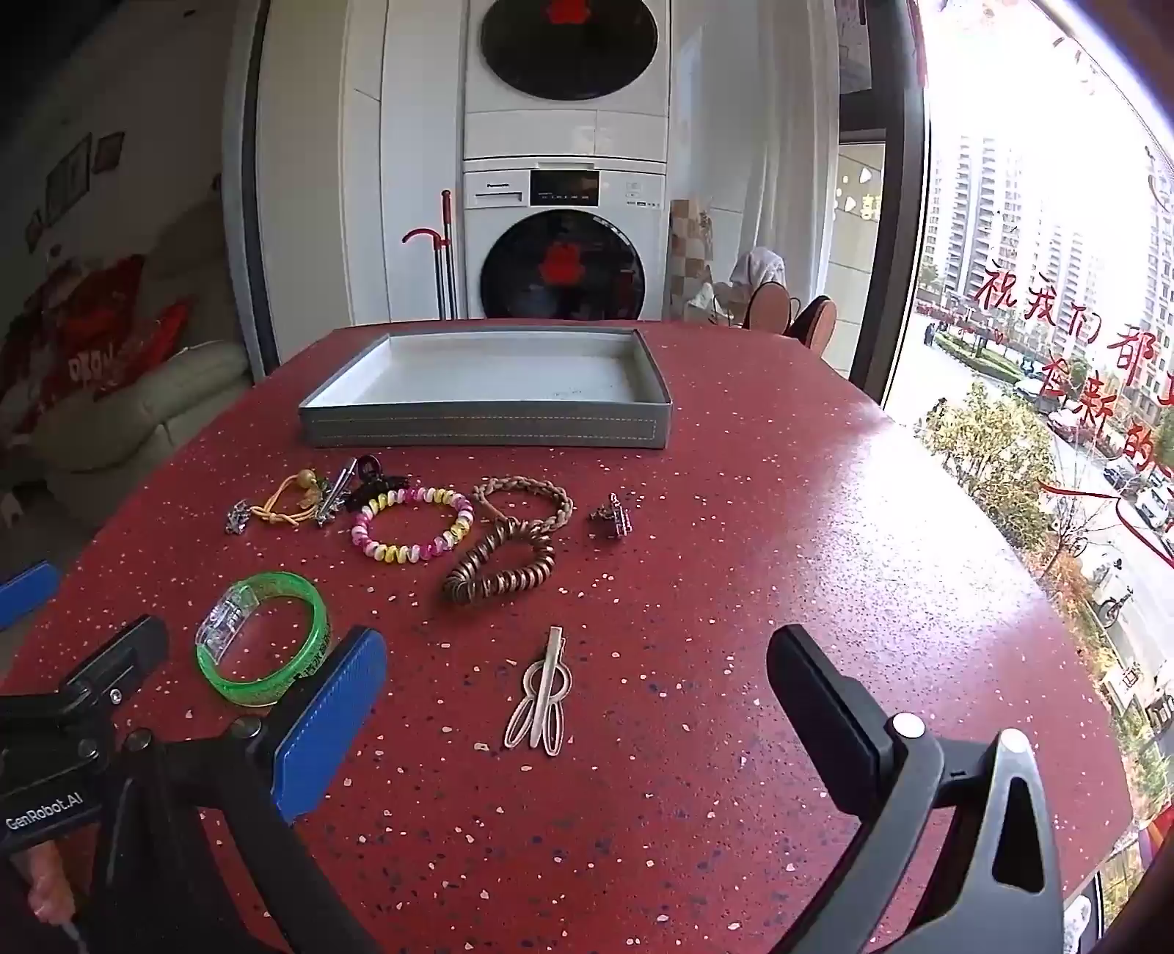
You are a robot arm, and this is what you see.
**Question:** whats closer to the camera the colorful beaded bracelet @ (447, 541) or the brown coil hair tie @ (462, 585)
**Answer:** The brown coil hair tie

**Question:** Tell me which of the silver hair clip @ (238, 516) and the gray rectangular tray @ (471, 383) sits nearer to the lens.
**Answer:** The silver hair clip

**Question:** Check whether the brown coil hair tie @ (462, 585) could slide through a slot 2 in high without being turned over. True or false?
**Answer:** True

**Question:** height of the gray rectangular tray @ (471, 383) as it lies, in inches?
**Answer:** 1.5 in

